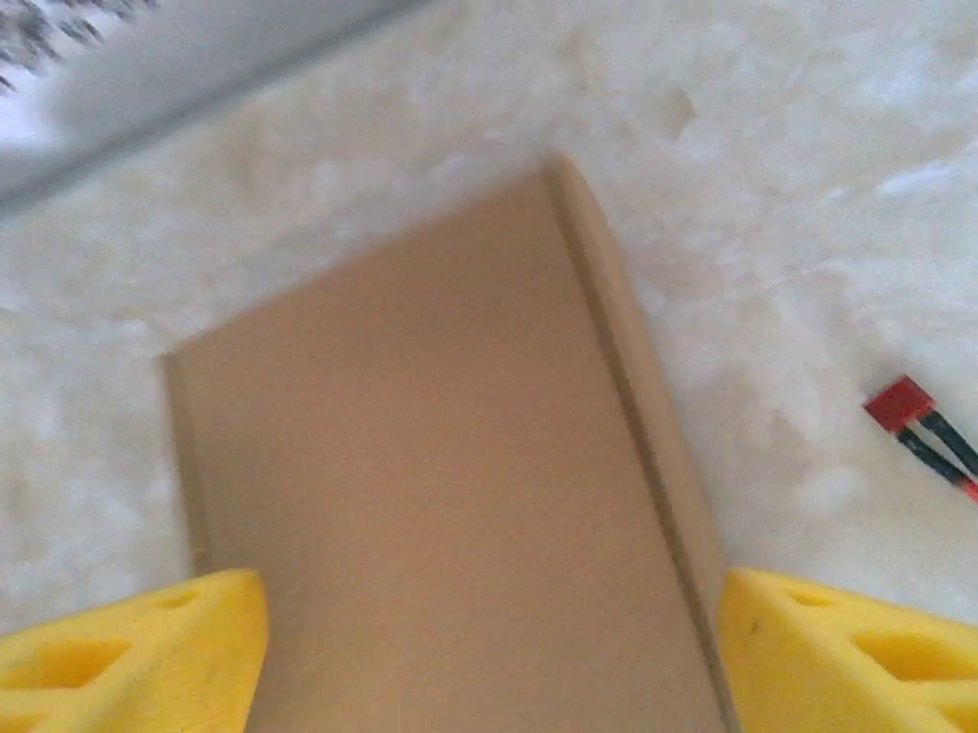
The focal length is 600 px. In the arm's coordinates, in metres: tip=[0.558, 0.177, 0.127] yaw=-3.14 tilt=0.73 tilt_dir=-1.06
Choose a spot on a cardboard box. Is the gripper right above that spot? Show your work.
Cardboard box: pixel (433, 439)
Spot straight below the gripper: (584, 555)
Error right in the image ≈ -0.041 m
Error up in the image ≈ 0.029 m
Image right, in the arm's axes = (cos(yaw), sin(yaw)) = (cos(-3.14), sin(-3.14)) = (-1.000, -0.002)
Image up, in the arm's axes = (-sin(yaw), cos(yaw)) = (0.002, -1.000)
Move = error right × image right + error up × image up = -0.041 × (-1.000, -0.002) + 0.029 × (0.002, -1.000) = (0.041, -0.029) m
Target = tip + move = (0.558, 0.177) + (0.041, -0.029) = (0.599, 0.148) m
Distance to move = √(0.041² + (-0.029)²) = 0.050 m
Lined up (within 0.02 m)? 0.050 ≥ 0.02, so no
